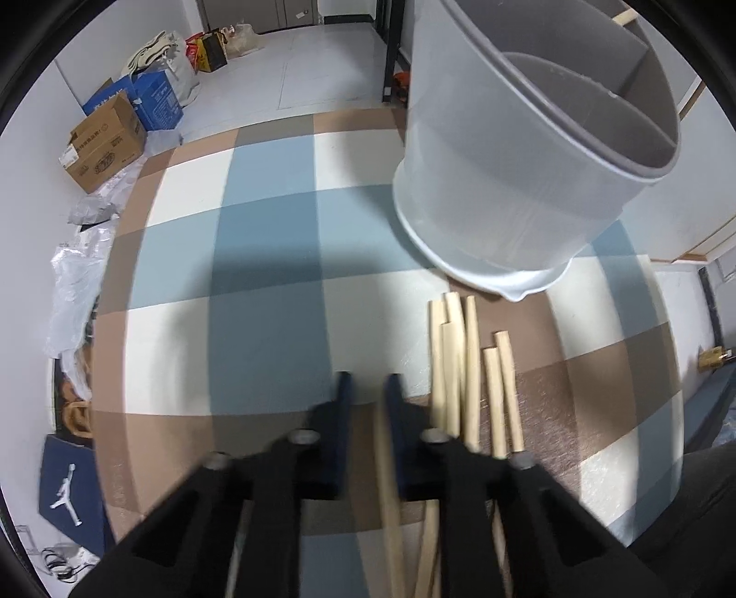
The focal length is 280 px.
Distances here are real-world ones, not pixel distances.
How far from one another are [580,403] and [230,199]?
0.817 ft

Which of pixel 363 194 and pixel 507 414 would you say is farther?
pixel 363 194

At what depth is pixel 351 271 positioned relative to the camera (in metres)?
0.145

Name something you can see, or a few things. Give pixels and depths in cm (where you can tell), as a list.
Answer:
- grey utensil holder (520, 193): 7.4 cm
- loose chopsticks (465, 376): 12.8 cm
- checked cloth (275, 285): 14.1 cm
- single pale wooden chopstick (386, 468)

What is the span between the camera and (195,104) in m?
0.844

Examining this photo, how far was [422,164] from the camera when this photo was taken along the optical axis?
100 millimetres

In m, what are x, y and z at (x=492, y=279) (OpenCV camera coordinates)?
(0.061, -0.017, 0.128)

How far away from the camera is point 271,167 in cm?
16.8

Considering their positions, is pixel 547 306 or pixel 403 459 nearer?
pixel 403 459

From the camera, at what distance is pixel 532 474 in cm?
6.2

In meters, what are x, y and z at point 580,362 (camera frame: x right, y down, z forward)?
(0.126, 0.028, 0.131)

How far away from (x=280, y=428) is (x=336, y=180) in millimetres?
147

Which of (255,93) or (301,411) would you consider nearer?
(301,411)

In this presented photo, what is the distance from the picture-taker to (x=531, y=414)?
12.2 cm

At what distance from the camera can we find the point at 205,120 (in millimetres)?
793

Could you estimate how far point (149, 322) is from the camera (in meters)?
0.130

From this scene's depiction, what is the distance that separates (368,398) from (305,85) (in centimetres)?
124.8

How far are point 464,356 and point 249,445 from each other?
0.368 feet
